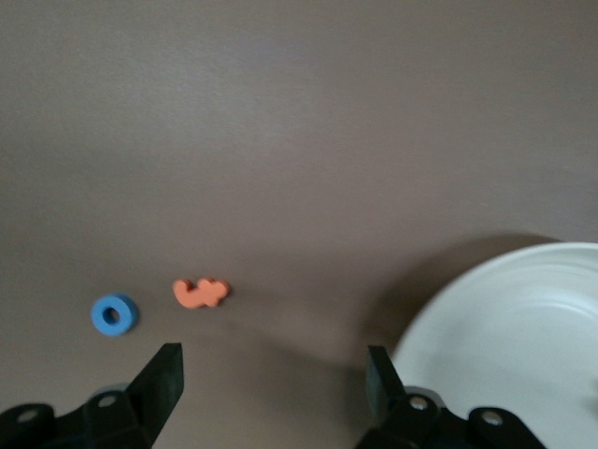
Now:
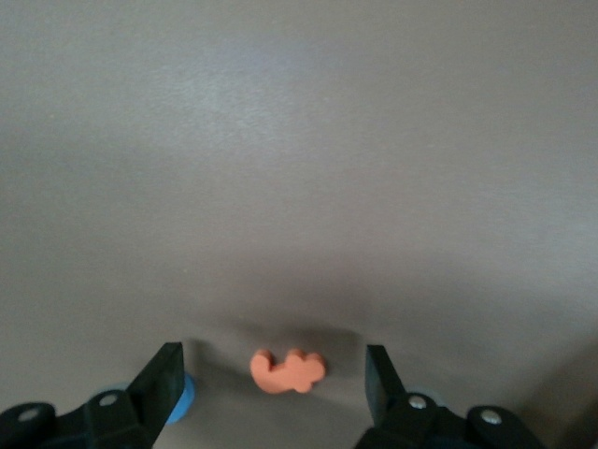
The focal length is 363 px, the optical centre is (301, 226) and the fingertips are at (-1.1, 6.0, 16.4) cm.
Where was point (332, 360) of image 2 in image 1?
[234, 284]
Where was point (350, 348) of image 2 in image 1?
[248, 275]
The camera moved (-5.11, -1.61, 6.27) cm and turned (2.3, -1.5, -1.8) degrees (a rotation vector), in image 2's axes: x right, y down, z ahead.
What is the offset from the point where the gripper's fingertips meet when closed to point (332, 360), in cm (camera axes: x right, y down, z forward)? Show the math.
Match in image 1: (234, 284)
Lens distortion: small
With the camera's turn undone = (234, 284) rotated by (-2.3, 1.5, 1.8) degrees = (241, 297)
Shift in x = 241 - 332 = -91 px
Pixels from centre = 241 - 301 = -60 px
Depth = (focal length * move right - pixels from centre * move ahead) / shift = (363 * (-5.11) - (-60) * 6.27) / (-91) = (-1854.93 - (-376.2)) / (-91) = -1478.73 / (-91) = 16.2 cm
Right of the camera = (x - centre x) * depth / focal length = (332 - 301) * 16.2 / 363 = 1.4 cm
Down from the camera = (y - centre y) * depth / focal length = (360 - 226) * 16.2 / 363 = 6.0 cm
From the fingertips = (right, down, depth) - fingertips = (1.4, 6.0, 16.2) - (-1.1, 6.0, 16.4) = (2.5, 0.0, -0.2) cm
Would the fingertips close on that exact spot? maybe
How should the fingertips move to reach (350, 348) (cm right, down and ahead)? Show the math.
Match in image 1: (248, 275)
Lens distortion: small
With the camera's turn undone = (248, 275) rotated by (-2.3, 1.5, 1.8) degrees = (256, 288)
Shift in x = 256 - 350 = -94 px
Pixels from centre = 256 - 301 = -45 px
Depth = (focal length * move right - pixels from centre * move ahead) / shift = (363 * (-5.11) - (-45) * 6.27) / (-94) = (-1854.93 - (-282.15)) / (-94) = -1572.78 / (-94) = 16.7 cm
Right of the camera = (x - centre x) * depth / focal length = (350 - 301) * 16.7 / 363 = 2.3 cm
Down from the camera = (y - centre y) * depth / focal length = (348 - 226) * 16.7 / 363 = 5.6 cm
From the fingertips = (right, down, depth) - fingertips = (2.3, 5.6, 16.7) - (-1.1, 6.0, 16.4) = (3.4, -0.4, 0.3) cm
Would the fingertips close on that exact spot? maybe
